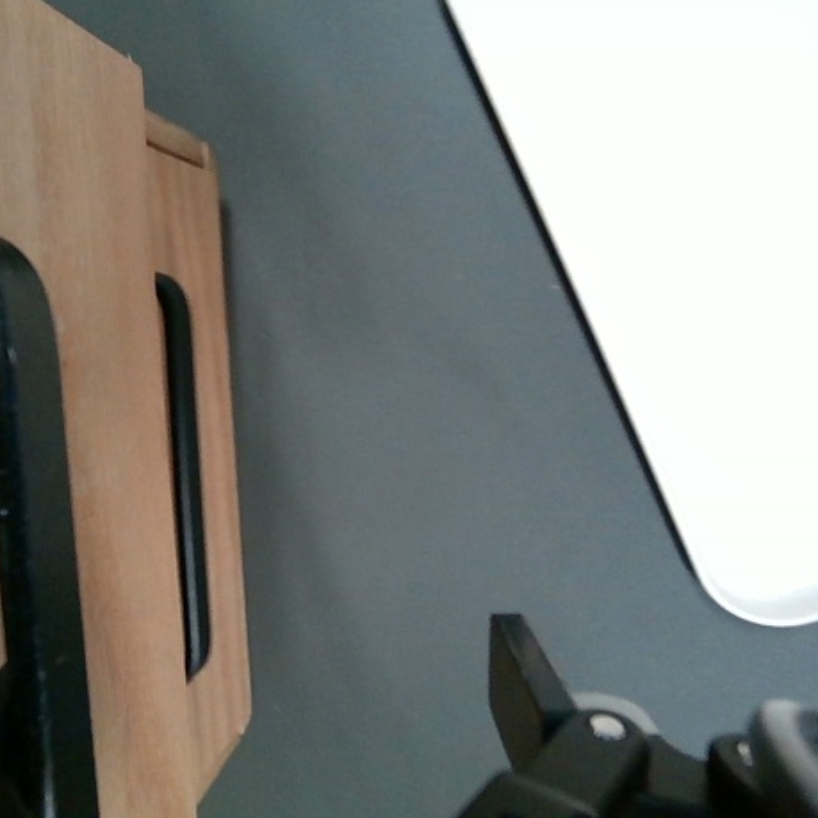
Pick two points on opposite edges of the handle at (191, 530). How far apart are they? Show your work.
Actual size ≈ 15.9 cm
Edge pixels: (171, 279), (202, 667)
Apparent size = sqrt((202 - 171)^2 + (667 - 279)^2) = 389 px
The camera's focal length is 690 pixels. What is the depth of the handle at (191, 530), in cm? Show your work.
Depth = focal length * actual size / apparent size = 690 * 15.9 / 389 = 28.2 cm
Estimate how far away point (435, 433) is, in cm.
37.4
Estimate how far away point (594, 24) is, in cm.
32.6
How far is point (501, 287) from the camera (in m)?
0.35
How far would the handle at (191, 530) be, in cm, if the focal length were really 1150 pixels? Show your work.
Depth = focal length * actual size / apparent size = 1150 * 15.9 / 389 = 47.0 cm
